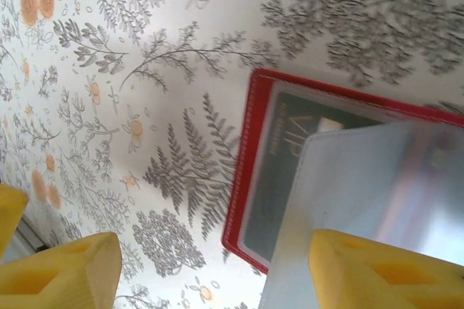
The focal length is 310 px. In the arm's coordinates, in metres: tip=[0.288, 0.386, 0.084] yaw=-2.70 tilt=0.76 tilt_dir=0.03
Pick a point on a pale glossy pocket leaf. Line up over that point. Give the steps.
Pale glossy pocket leaf: pixel (368, 190)
Going straight down, the gripper lands at: (311, 183)
Gap right in the image ≈ 0.029 m
Gap up in the image ≈ 0.008 m (as if seen from straight overhead; perspective puts the point's pixel below the landing spot)
Image right, in the arm's axes = (cos(yaw), sin(yaw)) = (cos(-2.70), sin(-2.70)) = (-0.904, -0.427)
Image up, in the arm's axes = (-sin(yaw), cos(yaw)) = (0.427, -0.904)
Move = gap right × image right + gap up × image up = 0.029 × (-0.904, -0.427) + 0.008 × (0.427, -0.904) = (-0.023, -0.020) m
New position = tip + move = (0.288, 0.386) + (-0.023, -0.020) = (0.265, 0.366) m
Distance to move = √((-0.023)² + (-0.020)²) = 0.030 m
Already lined up (within 0.02 m)? 0.030 ≥ 0.02, so no
